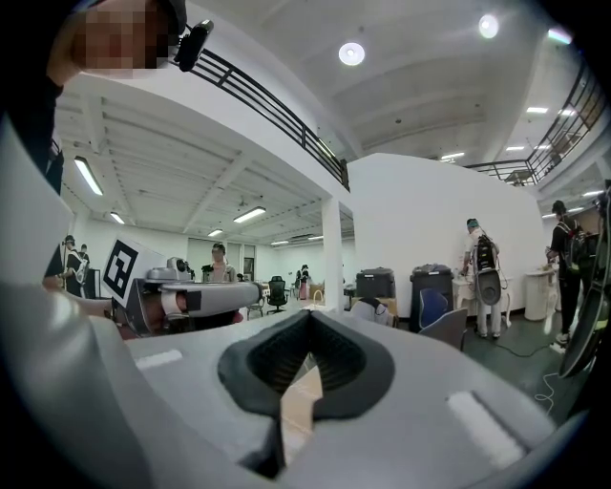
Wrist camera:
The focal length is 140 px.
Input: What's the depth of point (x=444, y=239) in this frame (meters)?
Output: About 2.05m
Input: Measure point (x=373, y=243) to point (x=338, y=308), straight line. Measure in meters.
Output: About 1.52m
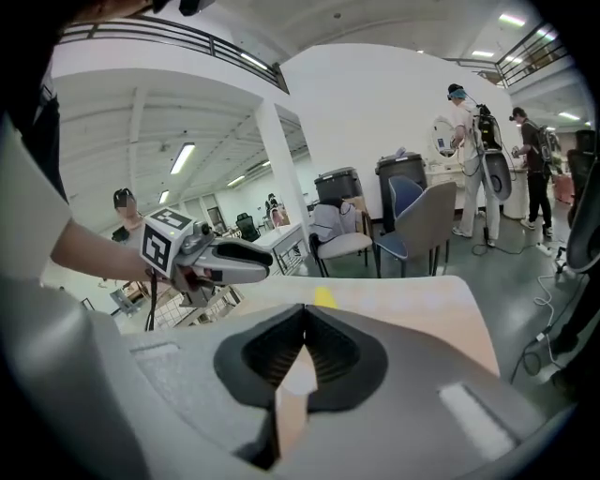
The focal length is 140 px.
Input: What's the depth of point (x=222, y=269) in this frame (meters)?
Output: About 0.16m
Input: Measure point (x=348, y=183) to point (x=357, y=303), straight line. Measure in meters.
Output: About 1.69m
